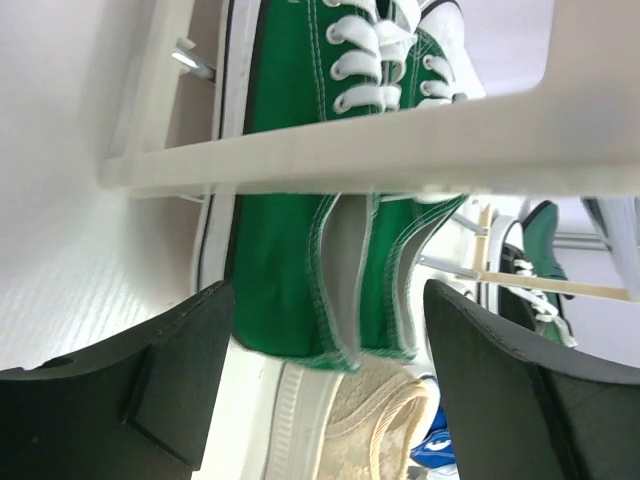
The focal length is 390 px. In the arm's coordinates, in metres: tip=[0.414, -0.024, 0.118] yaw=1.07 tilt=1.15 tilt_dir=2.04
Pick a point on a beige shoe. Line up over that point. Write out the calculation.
Beige shoe: at (381, 409)
Spot straight below the gripper: (304, 288)
Error right in the picture ≈ 0.090 m
Error up in the picture ≈ -0.087 m
Picture right, in the arm's axes = (cos(yaw), sin(yaw)) = (cos(1.07), sin(1.07)) = (0.480, 0.877)
Picture up, in the arm's axes = (-sin(yaw), cos(yaw)) = (-0.877, 0.480)
Move = error right × picture right + error up × picture up = 0.090 × (0.480, 0.877) + (-0.087) × (-0.877, 0.480) = (0.119, 0.037) m
Goal = tip + move = (0.414, -0.024) + (0.119, 0.037) = (0.533, 0.013) m
Distance to move = √(0.119² + 0.037²) = 0.125 m
Already lined up (within 0.02 m)? 0.125 ≥ 0.02, so no
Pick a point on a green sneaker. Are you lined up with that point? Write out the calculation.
Green sneaker: at (301, 65)
Spot straight below the gripper: (304, 288)
Error right in the picture ≈ -0.001 m
Error up in the picture ≈ 0.088 m
Picture right, in the arm's axes = (cos(yaw), sin(yaw)) = (cos(1.07), sin(1.07)) = (0.480, 0.877)
Picture up, in the arm's axes = (-sin(yaw), cos(yaw)) = (-0.877, 0.480)
Move = error right × picture right + error up × picture up = -0.001 × (0.480, 0.877) + 0.088 × (-0.877, 0.480) = (-0.078, 0.041) m
Goal = tip + move = (0.414, -0.024) + (-0.078, 0.041) = (0.336, 0.017) m
Distance to move = √((-0.078)² + 0.041²) = 0.088 m
Lined up (within 0.02 m)? 0.088 ≥ 0.02, so no
